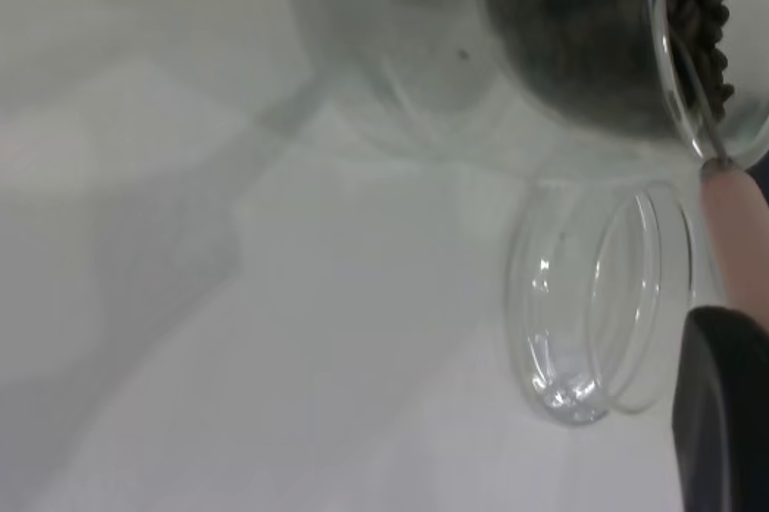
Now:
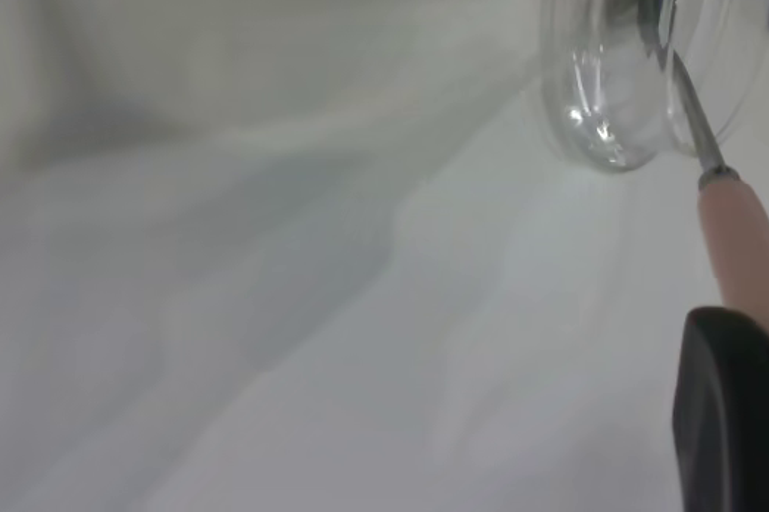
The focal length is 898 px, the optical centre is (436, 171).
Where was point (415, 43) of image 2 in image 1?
[393, 340]
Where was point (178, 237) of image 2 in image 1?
[220, 489]
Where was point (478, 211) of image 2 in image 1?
[450, 466]
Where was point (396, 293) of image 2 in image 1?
out of view
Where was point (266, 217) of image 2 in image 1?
[282, 473]
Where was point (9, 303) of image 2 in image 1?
out of view
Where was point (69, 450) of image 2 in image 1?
out of view
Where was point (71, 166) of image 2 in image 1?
[156, 441]
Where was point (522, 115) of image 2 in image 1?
[484, 388]
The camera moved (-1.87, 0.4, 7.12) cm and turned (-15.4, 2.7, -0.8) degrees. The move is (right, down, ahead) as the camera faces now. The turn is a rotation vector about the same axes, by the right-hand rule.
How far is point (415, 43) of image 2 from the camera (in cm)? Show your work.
In image 1: (393, 340)
Lens distortion: small
Corrected for the turn = (393, 340) rotated by (15.4, -2.7, 0.8) degrees = (350, 96)
Parallax in x = 350 − 415 = -65 px
Pixels from centre = 350 − 436 = -86 px
Depth = (focal length × move right − pixels from centre × move ahead) / parallax = (898 × (-1.87) − (-86) × 7.12) / (-65) = (-1679.26 − (-612.32)) / (-65) = -1066.94 / (-65) = 16.4 cm
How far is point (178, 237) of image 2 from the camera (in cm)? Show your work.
In image 1: (220, 489)
Lens distortion: small
Corrected for the turn = (220, 489) rotated by (15.4, -2.7, 0.8) degrees = (185, 234)
Parallax in x = 185 − 178 = 7 px, too small to triangulate
Estimated depth ≈ 13.3 cm
